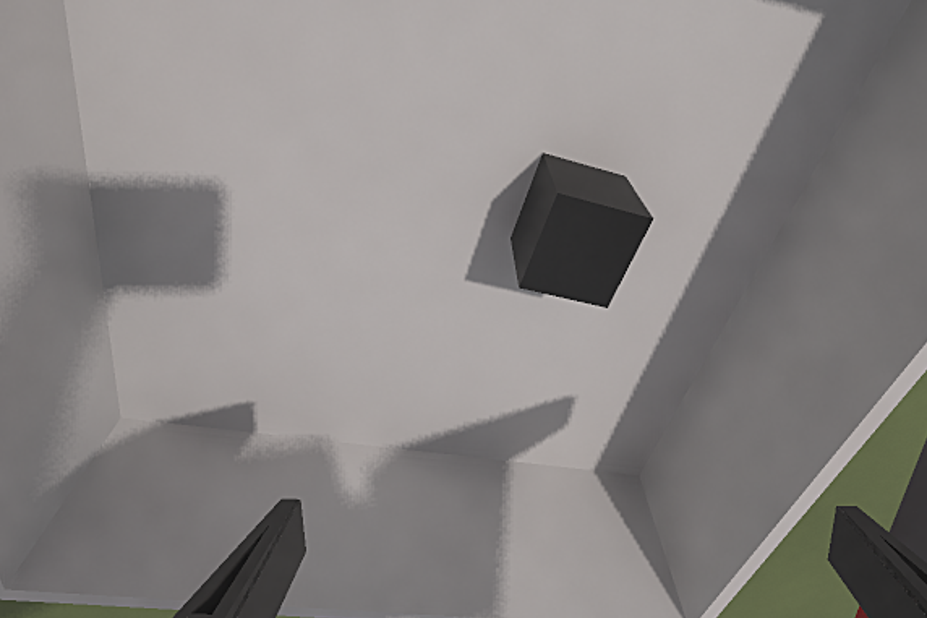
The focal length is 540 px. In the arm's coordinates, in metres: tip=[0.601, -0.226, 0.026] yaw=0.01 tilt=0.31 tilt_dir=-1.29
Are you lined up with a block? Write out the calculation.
Block: at (577, 231)
Going straight down, the gripper lands at: (526, 313)
Gap right in the picture: about 0.008 m
Gap up in the picture: about 0.041 m
Picture right, in the arm's axes = (cos(yaw), sin(yaw)) = (cos(0.01), sin(0.01)) = (1.000, 0.010)
Picture up, in the arm's axes = (-sin(yaw), cos(yaw)) = (-0.010, 1.000)
Move = gap right * picture right + gap up * picture up = 0.008 * (1.000, 0.010) + 0.041 * (-0.010, 1.000) = (0.008, 0.041) m
Goal = tip + move = (0.601, -0.226) + (0.008, 0.041) = (0.609, -0.185) m
Length of the move = sqrt(0.008^2 + 0.041^2) = 0.042 m
Lined up (within 0.02 m)? 0.042 >= 0.02, so no
